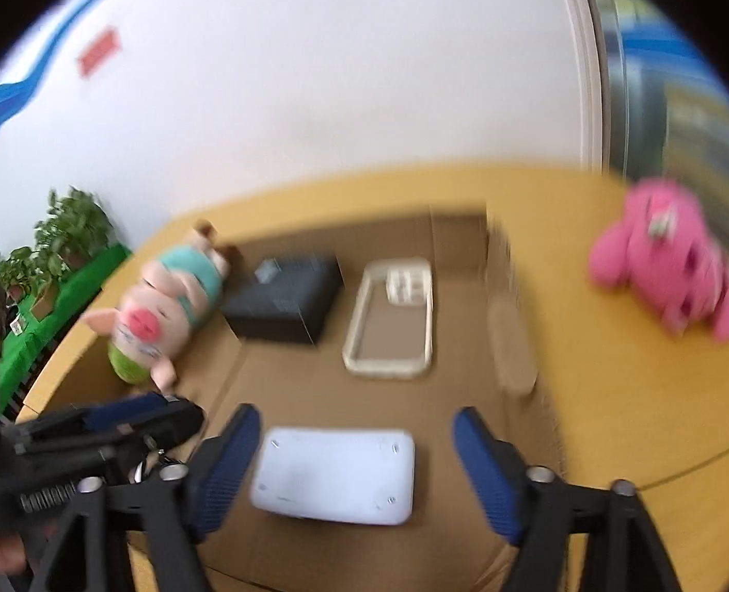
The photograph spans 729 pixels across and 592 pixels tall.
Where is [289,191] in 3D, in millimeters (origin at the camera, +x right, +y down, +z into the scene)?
(-194, -277, 787)

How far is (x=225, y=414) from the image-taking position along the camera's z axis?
0.836 feet

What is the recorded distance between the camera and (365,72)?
2.082 ft

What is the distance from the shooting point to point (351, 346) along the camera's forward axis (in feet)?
0.924

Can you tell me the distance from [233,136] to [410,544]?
0.945 meters

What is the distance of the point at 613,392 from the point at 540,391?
0.433 ft

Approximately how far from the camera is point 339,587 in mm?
131

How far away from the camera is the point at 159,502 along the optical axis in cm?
5.3

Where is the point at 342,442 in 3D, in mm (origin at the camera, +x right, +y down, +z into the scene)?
(-14, 96, 192)

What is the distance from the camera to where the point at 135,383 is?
281mm

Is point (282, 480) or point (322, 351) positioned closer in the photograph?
point (282, 480)

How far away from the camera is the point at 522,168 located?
655mm

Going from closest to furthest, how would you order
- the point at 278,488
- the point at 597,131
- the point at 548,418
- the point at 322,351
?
the point at 548,418, the point at 278,488, the point at 322,351, the point at 597,131

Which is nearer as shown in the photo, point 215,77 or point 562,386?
point 562,386

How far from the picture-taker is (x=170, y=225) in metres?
0.880

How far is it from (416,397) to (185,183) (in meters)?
0.976

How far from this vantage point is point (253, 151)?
78.6 centimetres

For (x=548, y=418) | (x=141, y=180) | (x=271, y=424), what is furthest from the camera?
(x=141, y=180)

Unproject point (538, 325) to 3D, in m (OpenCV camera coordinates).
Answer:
(0.171, 0.026, 0.277)

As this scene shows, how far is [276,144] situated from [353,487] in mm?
838

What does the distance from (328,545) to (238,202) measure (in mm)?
873

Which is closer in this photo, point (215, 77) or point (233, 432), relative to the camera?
point (233, 432)

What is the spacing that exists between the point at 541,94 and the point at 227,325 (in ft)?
2.823
